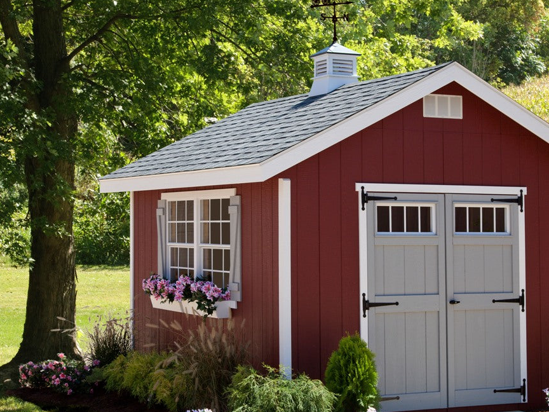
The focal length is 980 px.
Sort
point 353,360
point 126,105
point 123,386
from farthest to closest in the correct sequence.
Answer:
point 126,105, point 123,386, point 353,360

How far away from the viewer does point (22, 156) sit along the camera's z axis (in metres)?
11.7

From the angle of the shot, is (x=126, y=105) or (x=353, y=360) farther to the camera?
(x=126, y=105)

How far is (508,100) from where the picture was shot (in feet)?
32.4

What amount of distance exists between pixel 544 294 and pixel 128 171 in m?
5.33

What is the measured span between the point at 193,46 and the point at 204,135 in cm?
204

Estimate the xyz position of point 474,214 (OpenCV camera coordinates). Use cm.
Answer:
(204, 9, 991)

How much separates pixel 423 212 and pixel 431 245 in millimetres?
351

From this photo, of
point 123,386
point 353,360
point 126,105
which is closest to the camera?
point 353,360

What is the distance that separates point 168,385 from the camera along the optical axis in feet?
31.1

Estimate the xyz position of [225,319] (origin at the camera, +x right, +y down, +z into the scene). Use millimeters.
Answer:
(-498, 1165, 10059)

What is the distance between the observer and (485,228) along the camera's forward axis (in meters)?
9.96

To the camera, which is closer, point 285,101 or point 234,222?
point 234,222

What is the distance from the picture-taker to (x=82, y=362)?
474 inches

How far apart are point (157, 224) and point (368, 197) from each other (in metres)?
3.15

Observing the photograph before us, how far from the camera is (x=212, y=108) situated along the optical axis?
14434 mm

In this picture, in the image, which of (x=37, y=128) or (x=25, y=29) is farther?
(x=25, y=29)

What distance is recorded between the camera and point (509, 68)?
42862 mm

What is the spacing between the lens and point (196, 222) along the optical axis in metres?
10.6

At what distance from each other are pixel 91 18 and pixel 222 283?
16.8 ft

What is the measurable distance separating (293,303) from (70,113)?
4.95 m

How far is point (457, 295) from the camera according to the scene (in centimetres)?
973

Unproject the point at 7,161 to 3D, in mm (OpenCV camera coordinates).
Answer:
(-3072, -514, 11459)
